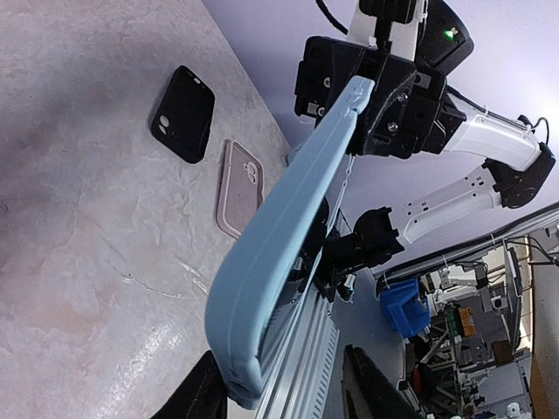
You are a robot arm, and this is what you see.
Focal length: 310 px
Prompt: What is the distance between the camera and the spot at (x=454, y=353), in mm? Roughly is fine. Return JSON.
Response: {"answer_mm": 3098}

Prompt: What is the distance between the camera and the spot at (x=186, y=72), in mm? Roughly is fine. Return JSON.
Response: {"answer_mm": 397}

Prompt: What is the distance between the camera and the spot at (x=424, y=125), in mm? Roughly is fine. Return JSON.
Response: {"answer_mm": 192}

Prompt: What is the distance between the camera and the spot at (x=98, y=163), in mm? Roughly is fine. Return JSON.
Response: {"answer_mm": 239}

Prompt: What is the distance between the camera and the spot at (x=179, y=269), in mm? Roughly is fine. Return JSON.
Response: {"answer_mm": 281}

Prompt: What is the distance between the camera and the spot at (x=306, y=333), in mm? Roughly is fine. Return JSON.
Response: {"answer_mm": 427}

Prompt: Tell me the distance between the spot at (x=454, y=353) and the spot at (x=424, y=125). In mm, please. Roughly is fine. Return JSON.
Response: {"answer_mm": 3990}

Prompt: Say the depth of the spot at (x=474, y=314). In mm, please. Roughly is fine. Return JSON.
Response: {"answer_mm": 3280}

